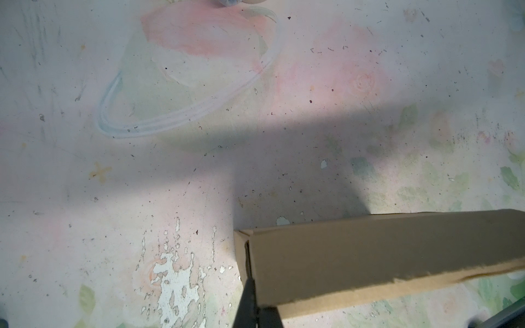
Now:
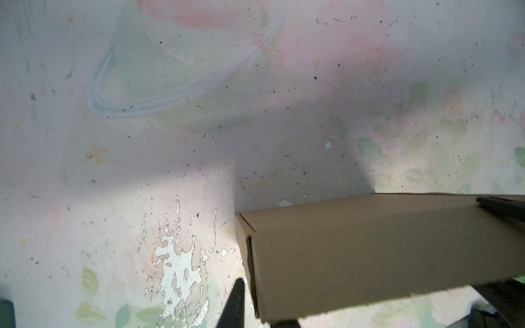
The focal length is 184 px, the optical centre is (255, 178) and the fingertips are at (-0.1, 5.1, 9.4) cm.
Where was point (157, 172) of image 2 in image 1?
[158, 190]
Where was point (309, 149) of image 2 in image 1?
[305, 168]
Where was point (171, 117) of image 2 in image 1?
[173, 138]
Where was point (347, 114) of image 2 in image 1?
[341, 135]
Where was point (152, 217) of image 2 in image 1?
[152, 234]
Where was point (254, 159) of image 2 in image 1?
[252, 177]
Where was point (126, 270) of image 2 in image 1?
[124, 287]
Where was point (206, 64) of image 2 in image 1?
[208, 88]
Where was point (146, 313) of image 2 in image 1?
out of view
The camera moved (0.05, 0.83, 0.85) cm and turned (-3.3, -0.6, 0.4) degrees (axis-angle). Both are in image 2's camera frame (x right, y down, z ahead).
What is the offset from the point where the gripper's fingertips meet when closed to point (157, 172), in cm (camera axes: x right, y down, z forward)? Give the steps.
Match in image 1: (158, 190)
Lens distortion: small
With the camera's turn undone = (158, 190) rotated by (3.3, 0.6, -0.4) degrees = (161, 180)
Parallax in y = 180 − 172 = 8 px, too small to triangulate
Estimated depth ≈ 22.4 cm
Right of the camera = (x − centre x) × depth ÷ focal length = (157 − 255) × 22.4 ÷ 184 = -11.9 cm
Down from the camera = (y − centre y) × depth ÷ focal length = (172 − 178) × 22.4 ÷ 184 = -0.7 cm
Offset = (right, down, depth) − fingertips = (-11.9, -0.7, 22.4) − (-0.1, 5.1, 9.4) = (-11.8, -5.8, 13.0) cm
Between the fingers? no
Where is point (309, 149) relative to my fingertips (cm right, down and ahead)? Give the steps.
Match in image 1: (305, 168)
Lens distortion: small
With the camera's turn undone = (305, 168) rotated by (3.3, 0.6, -0.4) degrees = (307, 157)
Parallax in y = 157 − 149 = 8 px, too small to triangulate
Estimated depth ≈ 25.4 cm
Right of the camera ≈ 7.4 cm
Down from the camera ≈ -3.8 cm
Offset = (right, down, depth) − fingertips = (7.4, -3.8, 25.4) − (-0.1, 5.1, 9.4) = (7.5, -8.9, 16.0) cm
Between the fingers? no
